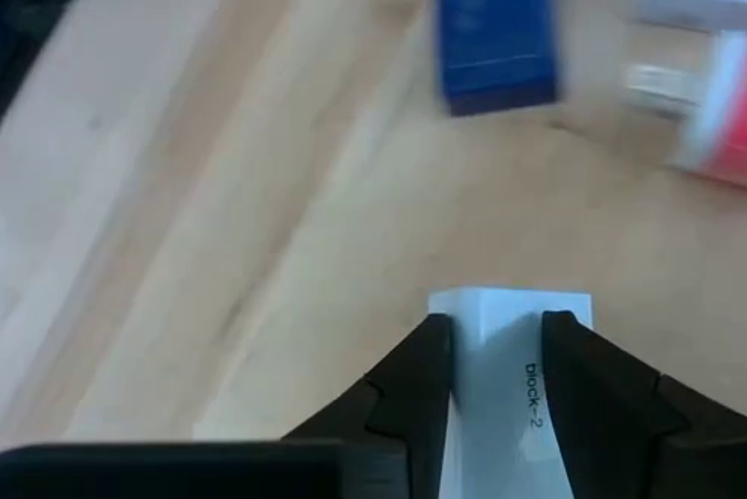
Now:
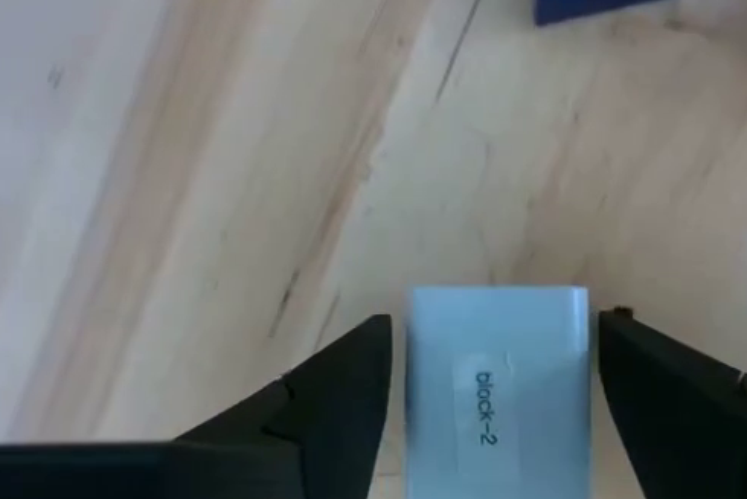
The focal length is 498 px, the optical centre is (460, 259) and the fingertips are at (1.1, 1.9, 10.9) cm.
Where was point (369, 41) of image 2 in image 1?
[327, 114]
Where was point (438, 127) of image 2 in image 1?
[366, 189]
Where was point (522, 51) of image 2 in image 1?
[437, 136]
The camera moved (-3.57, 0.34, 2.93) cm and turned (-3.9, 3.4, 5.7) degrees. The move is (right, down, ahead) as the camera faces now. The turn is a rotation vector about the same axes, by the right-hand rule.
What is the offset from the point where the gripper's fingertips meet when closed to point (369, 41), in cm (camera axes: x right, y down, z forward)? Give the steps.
Same point in image 1: (327, 114)
Lens distortion: small
With the camera's turn undone = (327, 114) rotated by (3.9, -3.4, -5.7) degrees = (275, 89)
Parallax in x = 275 - 369 = -94 px
Pixels from centre = 275 - 460 = -185 px
Depth = (focal length * move right - pixels from centre * move ahead) / parallax = (498 * (-3.57) - (-185) * 2.93) / (-94) = (-1777.86 - (-542.05)) / (-94) = -1235.81 / (-94) = 13.1 cm
Right of the camera = (x - centre x) * depth / focal length = (369 - 460) * 13.1 / 498 = -2.4 cm
Down from the camera = (y - centre y) * depth / focal length = (41 - 259) * 13.1 / 498 = -5.7 cm
From the fingertips = (right, down, depth) - fingertips = (-2.4, -5.7, 13.1) - (1.1, 1.9, 10.9) = (-3.5, -7.6, 2.2) cm
Between the fingers? no
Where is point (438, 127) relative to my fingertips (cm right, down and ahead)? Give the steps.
Same point in image 1: (366, 189)
Lens distortion: small
With the camera's turn undone = (366, 189) rotated by (3.9, -3.4, -5.7) degrees = (325, 164)
Parallax in x = 325 - 438 = -113 px
Pixels from centre = 325 - 460 = -135 px
Depth = (focal length * move right - pixels from centre * move ahead) / parallax = (498 * (-3.57) - (-135) * 2.93) / (-113) = (-1777.86 - (-395.55)) / (-113) = -1382.31 / (-113) = 12.2 cm
Right of the camera = (x - centre x) * depth / focal length = (438 - 460) * 12.2 / 498 = -0.5 cm
Down from the camera = (y - centre y) * depth / focal length = (127 - 259) * 12.2 / 498 = -3.2 cm
From the fingertips = (right, down, depth) - fingertips = (-0.5, -3.2, 12.2) - (1.1, 1.9, 10.9) = (-1.6, -5.1, 1.3) cm
Between the fingers? no
